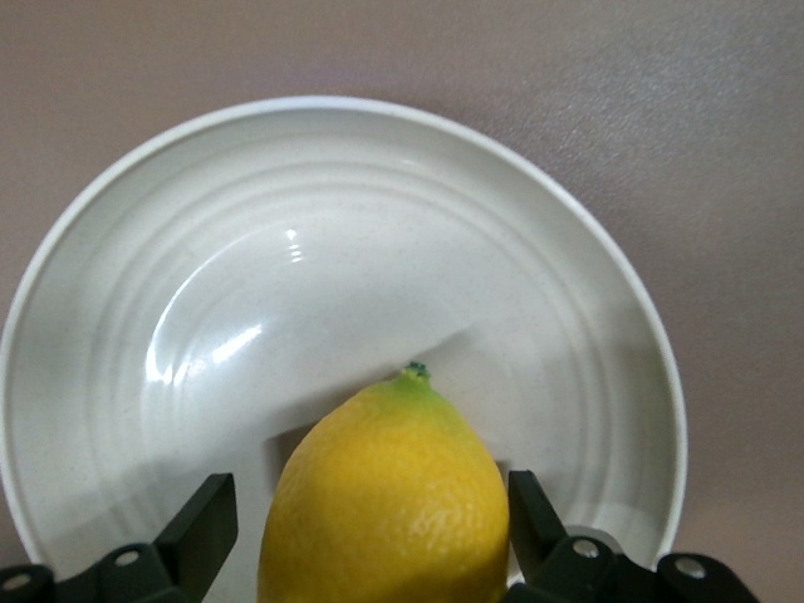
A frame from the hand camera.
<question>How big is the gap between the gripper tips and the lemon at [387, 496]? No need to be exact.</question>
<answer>About 6 centimetres from the lemon at [387, 496].</answer>
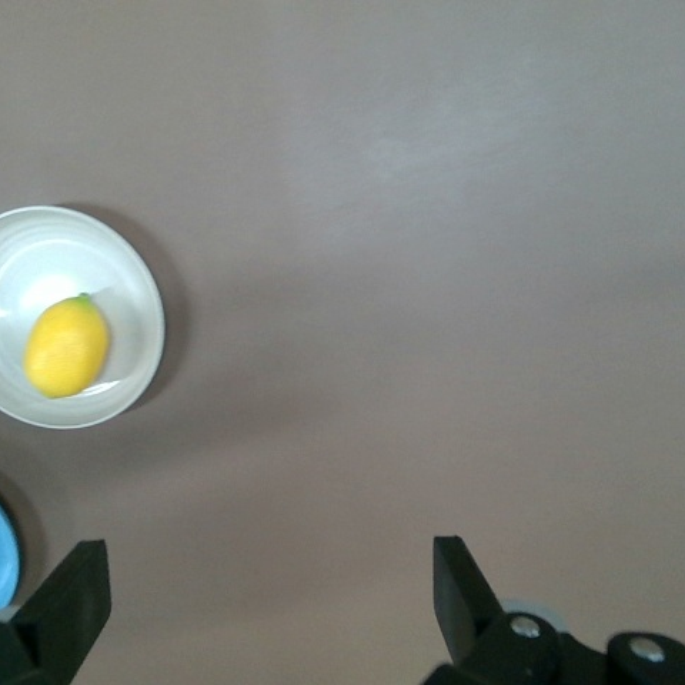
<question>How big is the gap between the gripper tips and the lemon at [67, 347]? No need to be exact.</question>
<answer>About 34 centimetres from the lemon at [67, 347].</answer>
